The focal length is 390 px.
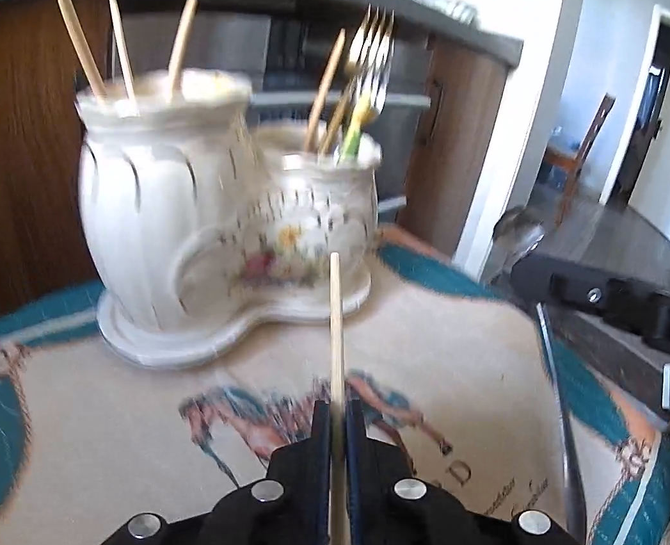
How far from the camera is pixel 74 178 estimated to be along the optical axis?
0.343 meters

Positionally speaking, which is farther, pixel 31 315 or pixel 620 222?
pixel 620 222

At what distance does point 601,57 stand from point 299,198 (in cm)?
363.7

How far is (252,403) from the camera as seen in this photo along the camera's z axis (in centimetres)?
20.5

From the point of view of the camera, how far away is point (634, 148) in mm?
3021

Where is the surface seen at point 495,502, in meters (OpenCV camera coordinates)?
(0.085, 0.117, 0.168)

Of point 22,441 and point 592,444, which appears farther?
point 592,444

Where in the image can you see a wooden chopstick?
(334, 333)

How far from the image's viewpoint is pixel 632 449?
0.651 feet

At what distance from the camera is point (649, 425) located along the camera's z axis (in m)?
0.218

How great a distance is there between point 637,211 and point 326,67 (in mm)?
4188

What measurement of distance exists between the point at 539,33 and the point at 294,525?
1211 mm

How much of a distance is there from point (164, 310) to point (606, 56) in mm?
3725

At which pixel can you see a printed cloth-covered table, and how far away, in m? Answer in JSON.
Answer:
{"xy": [97, 463], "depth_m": 0.153}

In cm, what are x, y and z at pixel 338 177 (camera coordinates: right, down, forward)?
(0.2, -5.0, 20.1)

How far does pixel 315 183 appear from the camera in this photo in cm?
20.0

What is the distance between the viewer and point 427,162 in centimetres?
87.4

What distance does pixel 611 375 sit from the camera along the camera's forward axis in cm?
104.4

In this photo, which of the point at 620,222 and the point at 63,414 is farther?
the point at 620,222

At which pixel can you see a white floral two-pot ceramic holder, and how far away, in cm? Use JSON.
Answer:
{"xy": [224, 230], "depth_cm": 17.3}
